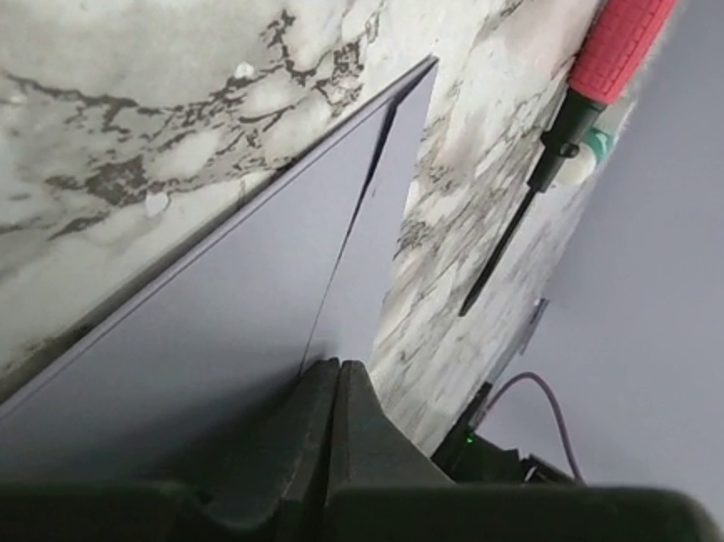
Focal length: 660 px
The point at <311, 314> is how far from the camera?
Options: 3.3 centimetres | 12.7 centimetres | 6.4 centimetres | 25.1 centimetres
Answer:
12.7 centimetres
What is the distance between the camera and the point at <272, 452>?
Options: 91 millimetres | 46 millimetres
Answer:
91 millimetres
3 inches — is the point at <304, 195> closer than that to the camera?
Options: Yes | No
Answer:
No
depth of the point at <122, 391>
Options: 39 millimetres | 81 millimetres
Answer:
81 millimetres
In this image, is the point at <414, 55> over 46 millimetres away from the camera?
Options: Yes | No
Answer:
Yes
